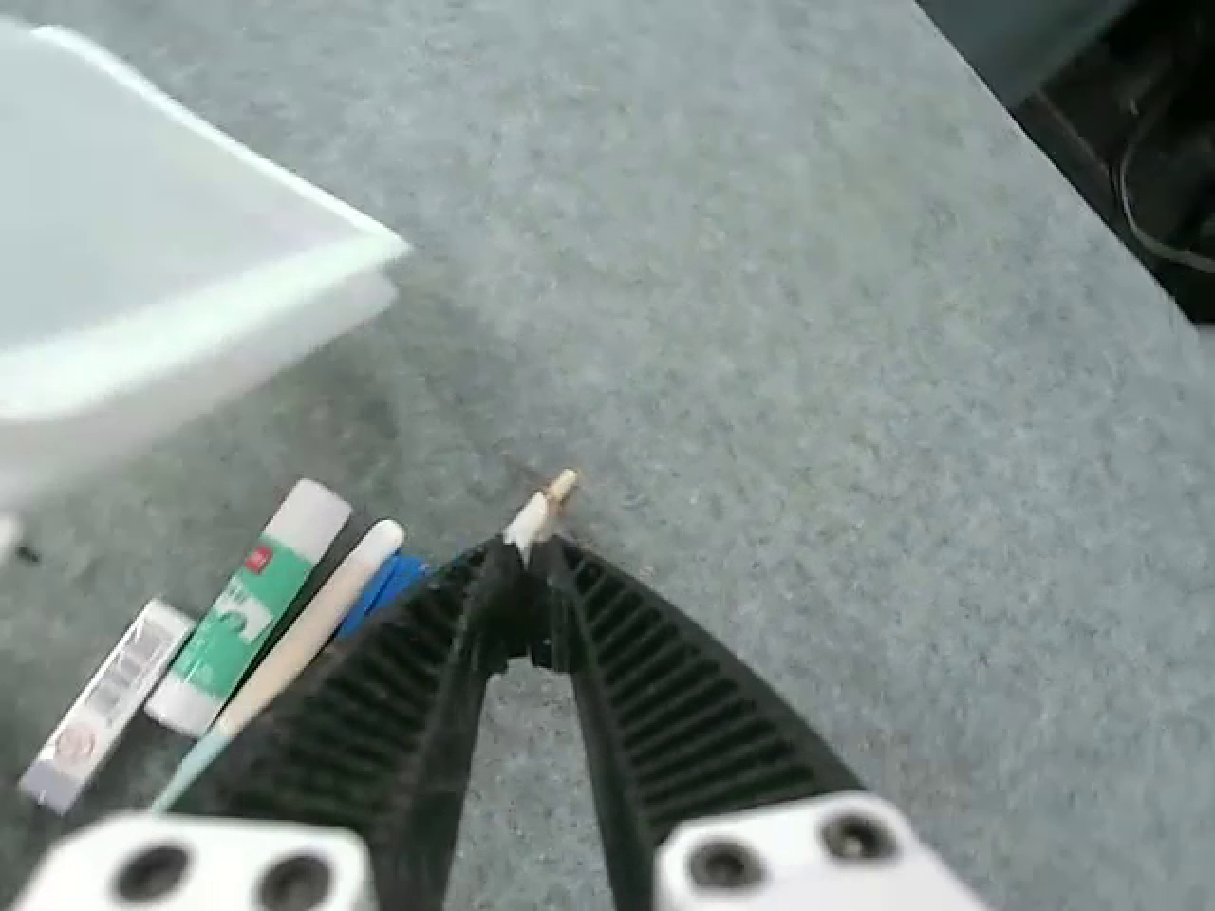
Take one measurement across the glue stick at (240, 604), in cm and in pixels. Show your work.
Actual size ~ 1.8 cm
Opposite edges: (222, 592), (273, 625)
Size in pixels = sqrt((273 - 222)**2 + (625 - 592)**2) = 61 px
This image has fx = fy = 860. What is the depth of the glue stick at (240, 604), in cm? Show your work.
Distance from the camera = focal length * actual size / size in pixels = 860 * 1.8 / 61 = 25.4 cm
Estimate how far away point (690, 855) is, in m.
0.075
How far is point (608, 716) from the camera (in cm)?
9.9
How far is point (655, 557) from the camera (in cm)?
31.0
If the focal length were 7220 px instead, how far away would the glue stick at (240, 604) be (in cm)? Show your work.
Distance from the camera = focal length * actual size / size in pixels = 7220 * 1.8 / 61 = 213.0 cm
